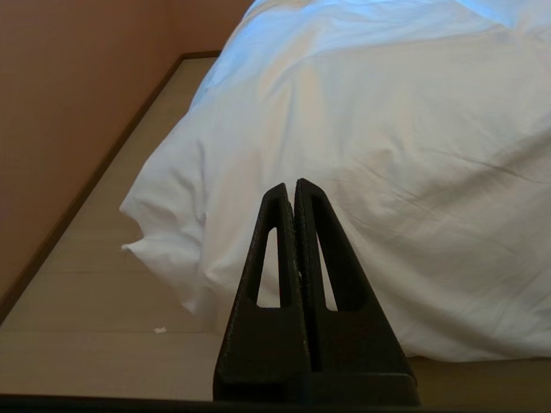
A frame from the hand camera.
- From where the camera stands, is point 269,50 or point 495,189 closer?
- Point 495,189
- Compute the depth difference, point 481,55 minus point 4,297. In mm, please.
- About -602 mm
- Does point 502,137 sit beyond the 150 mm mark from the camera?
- Yes
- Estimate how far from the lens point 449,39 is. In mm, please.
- About 442 mm
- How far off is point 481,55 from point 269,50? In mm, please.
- About 285 mm
